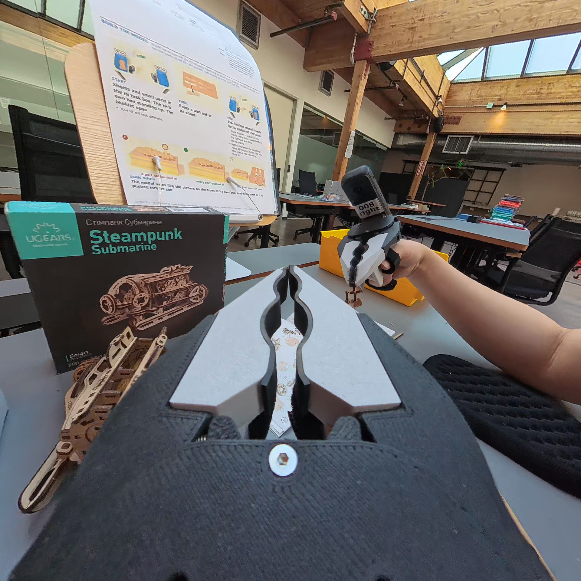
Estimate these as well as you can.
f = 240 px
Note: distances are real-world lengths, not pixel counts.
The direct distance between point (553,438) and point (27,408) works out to fifty-three centimetres.
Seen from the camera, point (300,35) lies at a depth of four hundred thirty-seven centimetres.
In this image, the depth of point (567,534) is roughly twenty centimetres.
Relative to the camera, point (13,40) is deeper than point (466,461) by two hundred fifty-one centimetres.
